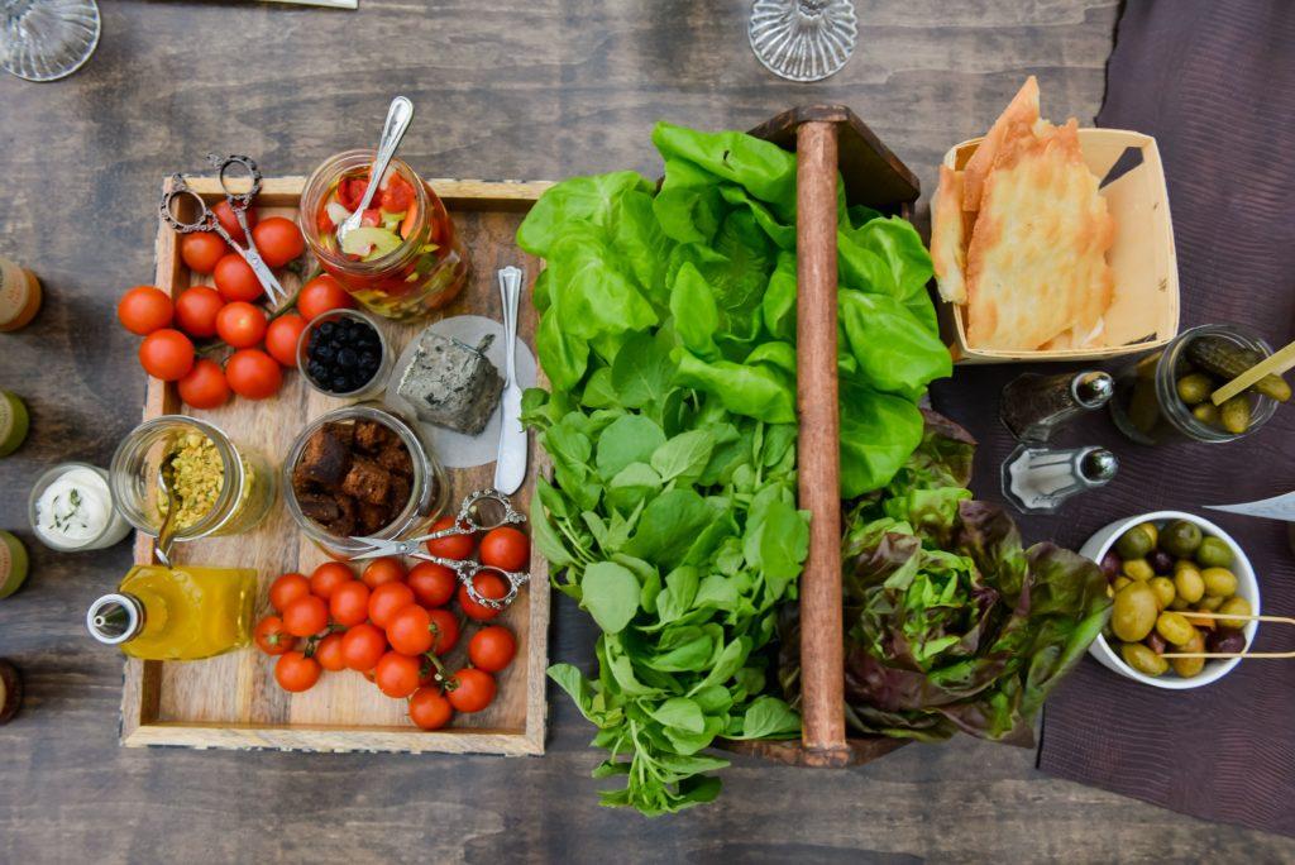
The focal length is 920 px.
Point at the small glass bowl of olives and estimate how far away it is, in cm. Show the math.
Pixel: (1171, 598)
Edge pixels: (1153, 512), (1190, 687)
Span in the image = √((1190 - 1153)² + (687 - 512)²) = 179 px
Actual span ≈ 11.4 cm
Depth = focal length × actual span / span in the image = 920 × 11.4 / 179 = 58.6 cm
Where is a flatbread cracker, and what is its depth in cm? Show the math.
Pixel: (1036, 240)
Edge pixels: (1023, 89), (1028, 349)
Span in the image = √((1028 - 1023)² + (349 - 89)²) = 260 px
Actual span ≈ 16.3 cm
Depth = focal length × actual span / span in the image = 920 × 16.3 / 260 = 57.7 cm
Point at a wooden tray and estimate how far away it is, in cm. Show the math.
Pixel: (281, 546)
Edge pixels: (292, 749), (429, 181)
Span in the image = √((429 - 292)² + (749 - 181)²) = 584 px
Actual span ≈ 40.5 cm
Depth = focal length × actual span / span in the image = 920 × 40.5 / 584 = 63.8 cm
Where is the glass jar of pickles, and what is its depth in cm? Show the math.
Pixel: (385, 238)
Edge pixels: (315, 170), (449, 301)
Span in the image = √((449 - 315)² + (301 - 170)²) = 187 px
Actual span ≈ 12.3 cm
Depth = focal length × actual span / span in the image = 920 × 12.3 / 187 = 60.5 cm
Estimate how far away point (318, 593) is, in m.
0.634
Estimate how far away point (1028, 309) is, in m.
0.566
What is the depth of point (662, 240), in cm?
54.7
